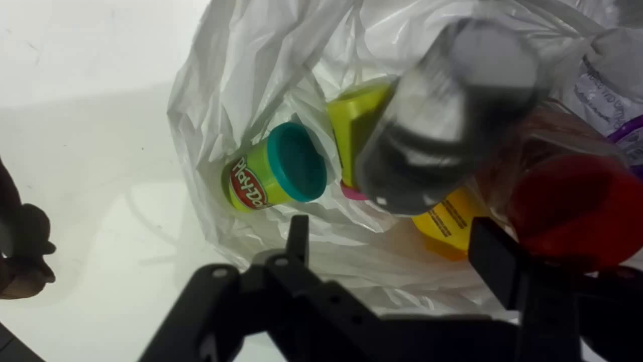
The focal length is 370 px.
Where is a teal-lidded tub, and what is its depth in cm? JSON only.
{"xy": [274, 171], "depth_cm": 20.7}
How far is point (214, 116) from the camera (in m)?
0.192
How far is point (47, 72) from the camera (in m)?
0.259
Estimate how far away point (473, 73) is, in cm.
11.9
